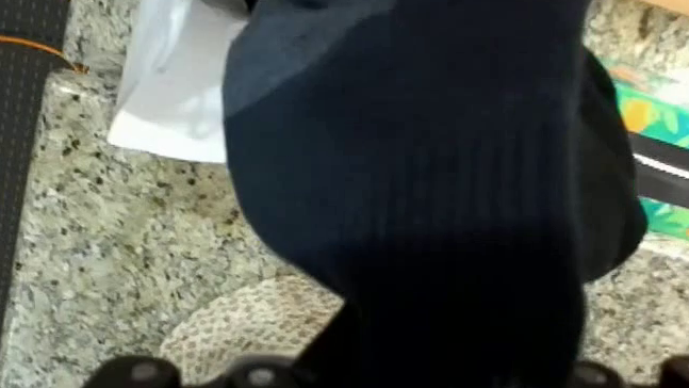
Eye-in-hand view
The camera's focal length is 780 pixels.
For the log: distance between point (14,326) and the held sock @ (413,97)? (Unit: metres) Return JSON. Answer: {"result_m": 0.694}
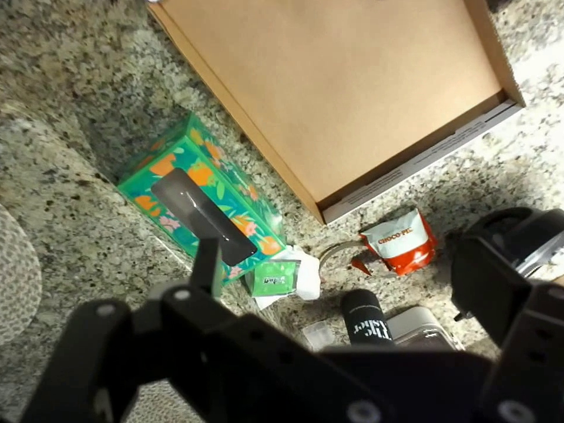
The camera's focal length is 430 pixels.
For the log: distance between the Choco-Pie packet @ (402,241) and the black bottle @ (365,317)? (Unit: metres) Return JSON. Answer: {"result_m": 0.158}
